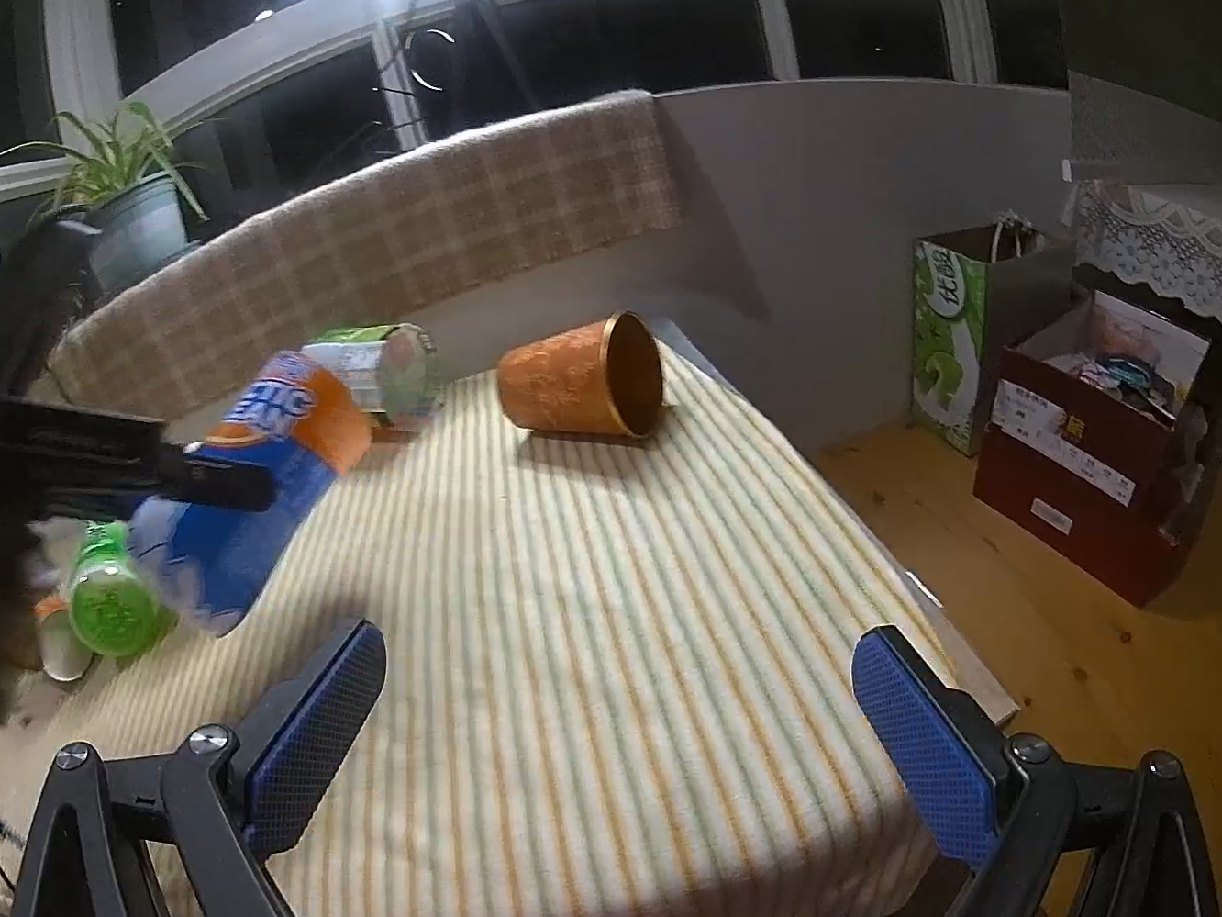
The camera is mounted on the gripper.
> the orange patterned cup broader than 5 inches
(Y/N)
N
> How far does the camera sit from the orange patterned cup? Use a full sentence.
The estimated depth of the orange patterned cup from the camera is 12 inches.
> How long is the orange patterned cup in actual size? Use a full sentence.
The overall length of the orange patterned cup works out to 4 inches.
